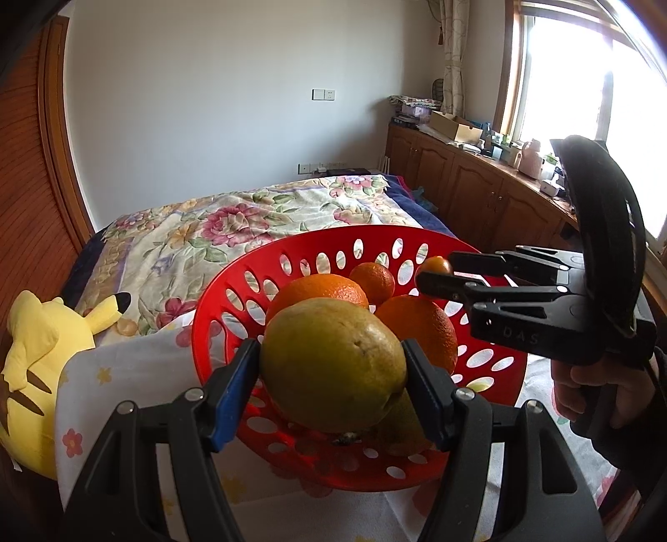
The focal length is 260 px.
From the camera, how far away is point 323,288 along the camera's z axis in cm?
18.8

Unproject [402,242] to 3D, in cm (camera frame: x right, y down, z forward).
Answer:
(7.5, -3.6, 26.1)

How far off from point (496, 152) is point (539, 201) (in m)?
0.58

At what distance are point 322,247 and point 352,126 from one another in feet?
6.26

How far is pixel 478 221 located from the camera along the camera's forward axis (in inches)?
52.18

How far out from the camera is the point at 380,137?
6.234 ft

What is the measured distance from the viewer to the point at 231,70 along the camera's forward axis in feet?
3.86

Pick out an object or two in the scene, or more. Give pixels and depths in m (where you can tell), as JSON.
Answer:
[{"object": "yellow Pikachu plush", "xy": [38, 355]}, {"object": "yellow-green pear", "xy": [334, 367], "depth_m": 0.087}, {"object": "flowered cloth", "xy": [104, 375]}, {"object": "floral quilt", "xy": [250, 217], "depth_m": 0.944}, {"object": "red perforated basket", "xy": [217, 317], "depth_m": 0.164}]

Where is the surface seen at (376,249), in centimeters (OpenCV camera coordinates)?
(4.7, -2.9, 26.7)

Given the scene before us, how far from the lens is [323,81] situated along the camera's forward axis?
1.45 m

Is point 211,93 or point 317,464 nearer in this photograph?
point 317,464

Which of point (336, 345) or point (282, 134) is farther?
point (282, 134)

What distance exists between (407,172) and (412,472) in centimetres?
202.9

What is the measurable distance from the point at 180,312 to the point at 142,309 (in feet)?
0.42

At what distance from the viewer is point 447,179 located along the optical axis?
1.47 meters

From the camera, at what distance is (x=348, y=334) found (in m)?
0.09

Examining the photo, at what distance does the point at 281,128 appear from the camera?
160.8 cm

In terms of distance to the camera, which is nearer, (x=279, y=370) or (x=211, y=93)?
(x=279, y=370)
